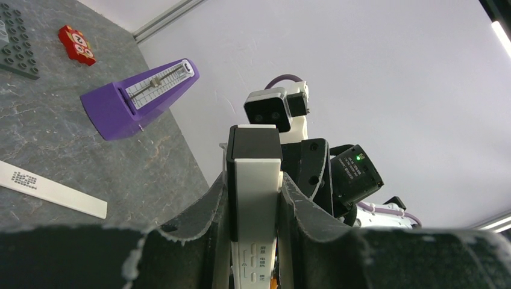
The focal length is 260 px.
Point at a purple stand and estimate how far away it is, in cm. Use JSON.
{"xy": [117, 120], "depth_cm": 46.2}
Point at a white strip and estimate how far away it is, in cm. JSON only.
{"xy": [18, 180], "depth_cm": 29.7}
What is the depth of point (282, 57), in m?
0.815
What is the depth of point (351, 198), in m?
0.291
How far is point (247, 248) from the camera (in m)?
0.129
